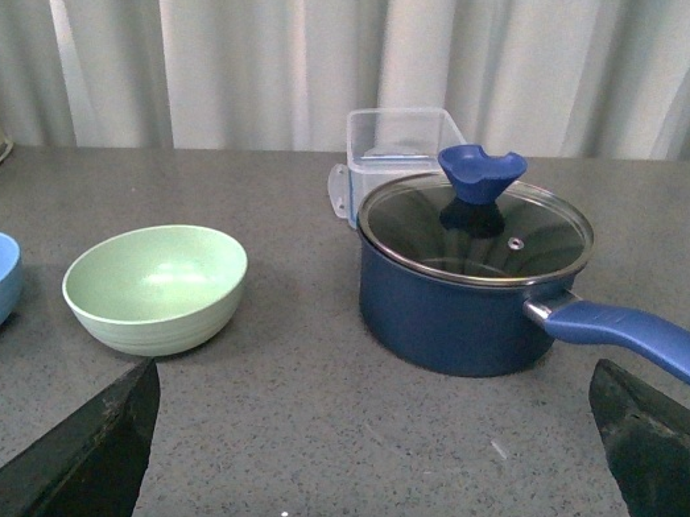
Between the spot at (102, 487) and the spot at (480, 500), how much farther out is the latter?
22.0 centimeters.
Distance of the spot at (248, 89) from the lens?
75.5 centimeters.
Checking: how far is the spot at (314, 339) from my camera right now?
41.2 centimeters.
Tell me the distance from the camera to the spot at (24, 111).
75.1 centimeters.
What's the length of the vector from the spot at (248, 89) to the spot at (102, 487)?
74.0 centimeters.
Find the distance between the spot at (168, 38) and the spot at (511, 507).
67.4 centimeters.
